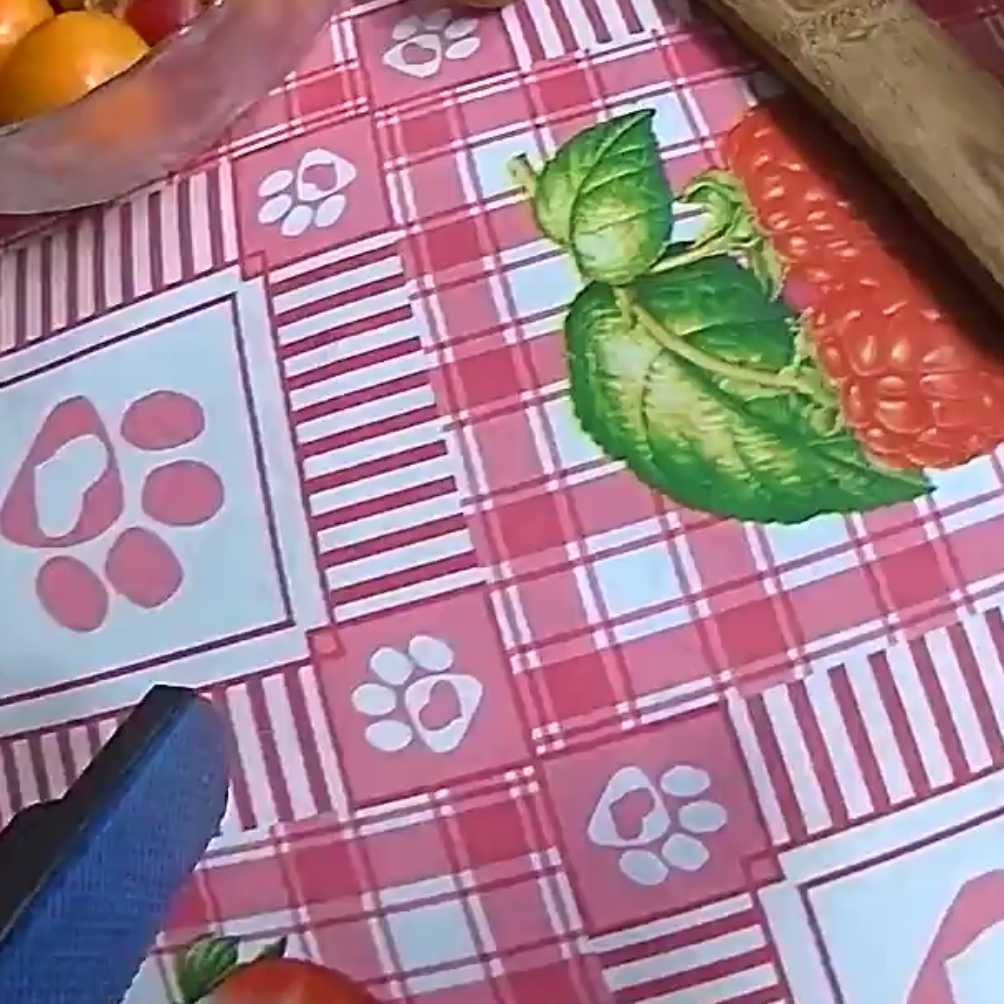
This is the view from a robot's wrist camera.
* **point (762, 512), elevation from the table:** 0 cm
